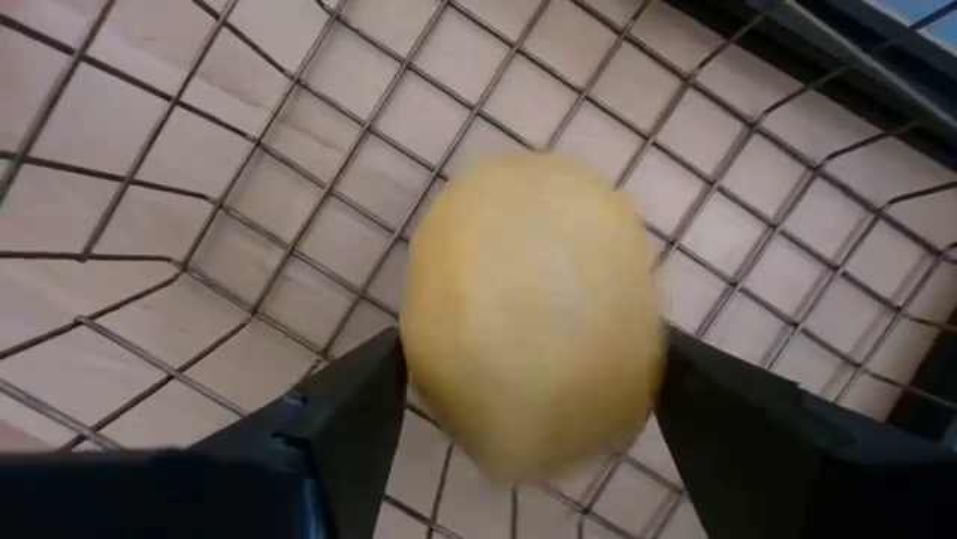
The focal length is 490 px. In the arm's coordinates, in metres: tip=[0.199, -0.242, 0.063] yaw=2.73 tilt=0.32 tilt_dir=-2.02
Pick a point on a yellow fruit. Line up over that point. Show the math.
Yellow fruit: pixel (530, 307)
Spot straight below the gripper: (524, 350)
Gap right in the image ≈ -0.001 m
Gap up in the image ≈ 0.013 m
Image right, in the arm's axes = (cos(yaw), sin(yaw)) = (cos(2.73), sin(2.73)) = (-0.916, 0.400)
Image up, in the arm's axes = (-sin(yaw), cos(yaw)) = (-0.400, -0.916)
Move = gap right × image right + gap up × image up = -0.001 × (-0.916, 0.400) + 0.013 × (-0.400, -0.916) = (-0.004, -0.012) m
New position = tip + move = (0.199, -0.242) + (-0.004, -0.012) = (0.195, -0.254) m
Length of the move = √((-0.004)² + (-0.012)²) = 0.013 m
Lined up before moving (within 0.02 m)? 0.013 < 0.02, so yes
